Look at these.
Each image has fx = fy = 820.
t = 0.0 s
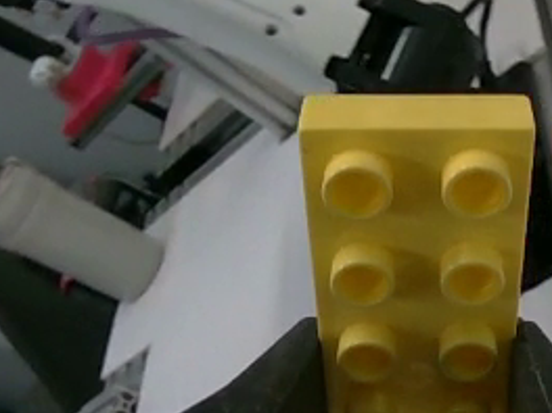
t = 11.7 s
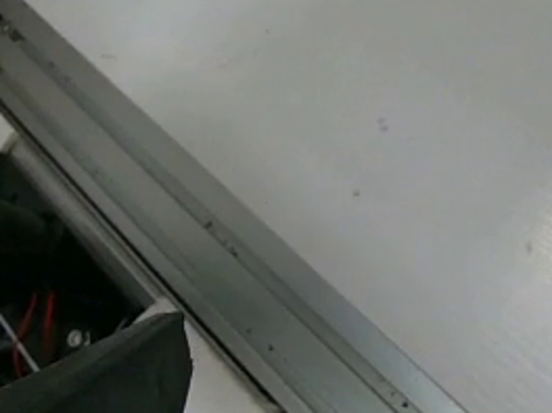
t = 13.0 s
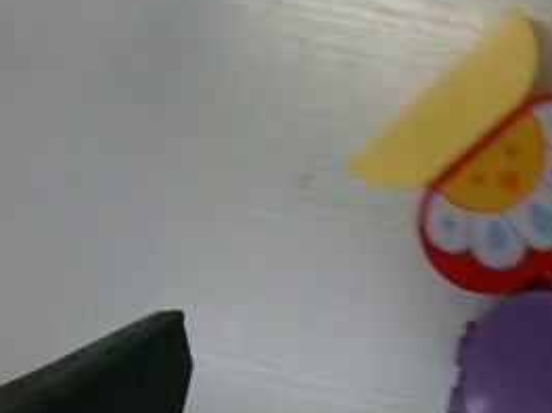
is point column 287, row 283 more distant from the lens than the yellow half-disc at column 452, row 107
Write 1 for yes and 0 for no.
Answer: 1
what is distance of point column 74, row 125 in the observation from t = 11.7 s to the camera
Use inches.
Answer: 24.0 inches
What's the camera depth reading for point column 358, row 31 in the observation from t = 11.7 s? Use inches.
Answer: 18.7 inches
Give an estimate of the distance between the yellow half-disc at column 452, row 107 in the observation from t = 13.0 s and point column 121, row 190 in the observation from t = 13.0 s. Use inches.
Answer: 4.9 inches
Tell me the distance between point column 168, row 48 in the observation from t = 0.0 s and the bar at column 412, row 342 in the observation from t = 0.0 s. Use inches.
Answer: 28.6 inches
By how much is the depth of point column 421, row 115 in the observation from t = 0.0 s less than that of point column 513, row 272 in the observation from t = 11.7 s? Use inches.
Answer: 10.2 inches
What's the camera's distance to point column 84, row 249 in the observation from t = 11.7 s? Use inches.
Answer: 21.3 inches
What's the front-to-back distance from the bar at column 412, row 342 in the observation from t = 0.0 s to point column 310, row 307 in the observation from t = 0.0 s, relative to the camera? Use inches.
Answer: 21.3 inches
